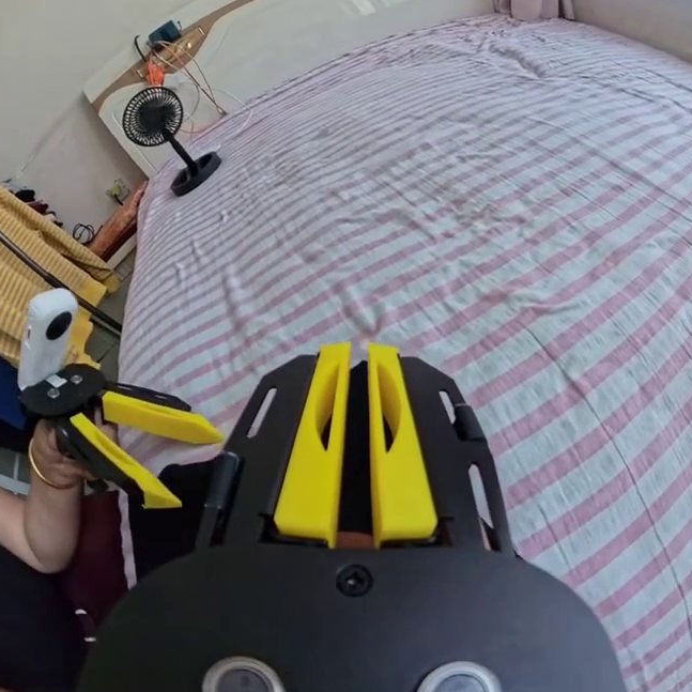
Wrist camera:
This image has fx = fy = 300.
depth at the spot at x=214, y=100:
1236 mm
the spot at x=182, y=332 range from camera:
552 mm
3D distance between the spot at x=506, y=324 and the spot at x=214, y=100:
1844 mm
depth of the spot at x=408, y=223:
455 mm
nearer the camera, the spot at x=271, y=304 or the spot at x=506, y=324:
the spot at x=506, y=324
